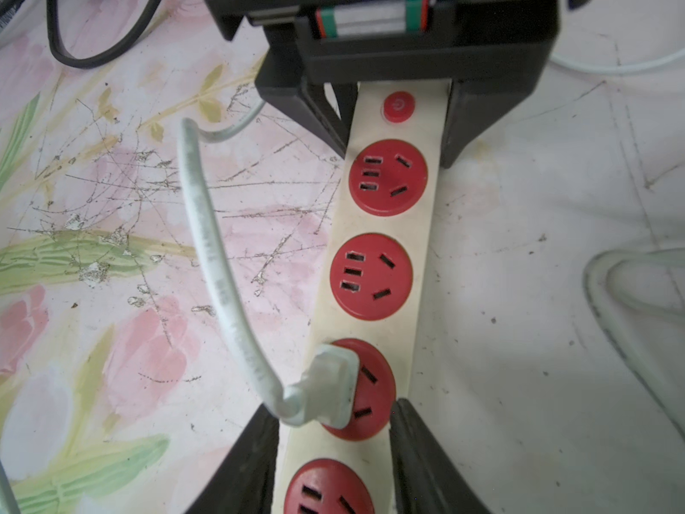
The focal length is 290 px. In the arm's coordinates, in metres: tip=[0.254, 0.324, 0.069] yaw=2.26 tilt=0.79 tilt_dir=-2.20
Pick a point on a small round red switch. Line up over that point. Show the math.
Small round red switch: at (399, 104)
Where the gripper would land: (338, 411)
Error right in the picture ~ 0.028 m
Error up in the picture ~ 0.130 m
Picture right, in the arm's axes = (cos(yaw), sin(yaw)) = (cos(2.26), sin(2.26)) = (-0.636, 0.772)
Picture up, in the arm's axes = (-sin(yaw), cos(yaw)) = (-0.772, -0.636)
Move = error right * picture right + error up * picture up = 0.028 * (-0.636, 0.772) + 0.130 * (-0.772, -0.636) = (-0.118, -0.061) m
New position = tip + move = (0.254, 0.324) + (-0.118, -0.061) = (0.136, 0.263) m
Distance to move = sqrt((-0.118)**2 + (-0.061)**2) = 0.133 m
Lined up to begin with (within 0.02 m)? 0.133 >= 0.02, so no
